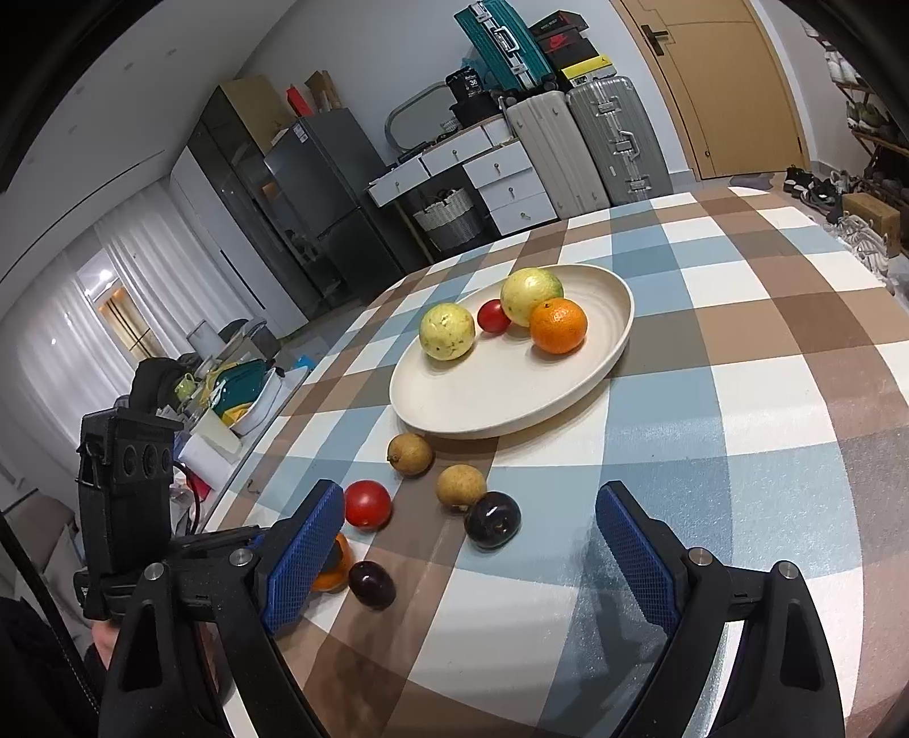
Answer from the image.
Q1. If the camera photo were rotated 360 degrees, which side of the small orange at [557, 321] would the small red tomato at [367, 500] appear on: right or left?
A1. left

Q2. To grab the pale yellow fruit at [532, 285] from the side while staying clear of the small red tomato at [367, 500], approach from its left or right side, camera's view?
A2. right

